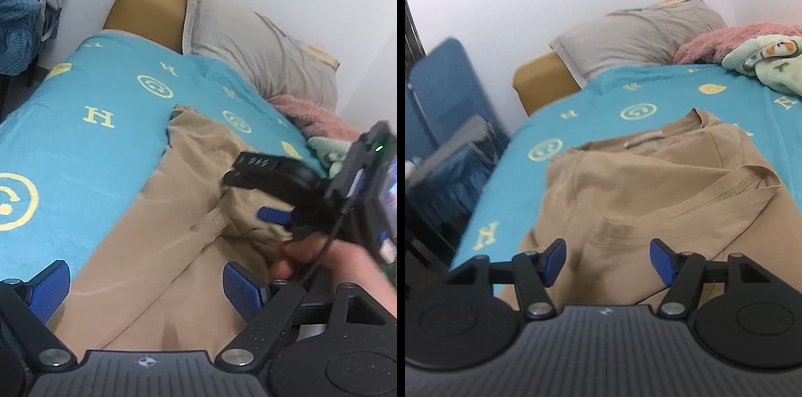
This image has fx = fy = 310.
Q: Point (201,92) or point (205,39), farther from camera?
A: Point (205,39)
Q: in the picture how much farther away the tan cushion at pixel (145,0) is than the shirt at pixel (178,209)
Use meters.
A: 0.519 m
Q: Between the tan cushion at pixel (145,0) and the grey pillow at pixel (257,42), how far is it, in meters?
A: 0.381 m
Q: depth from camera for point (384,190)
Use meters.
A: 0.194 m
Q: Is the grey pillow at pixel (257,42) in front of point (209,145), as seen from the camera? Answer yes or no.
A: No
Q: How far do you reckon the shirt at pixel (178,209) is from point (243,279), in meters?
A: 0.195 m
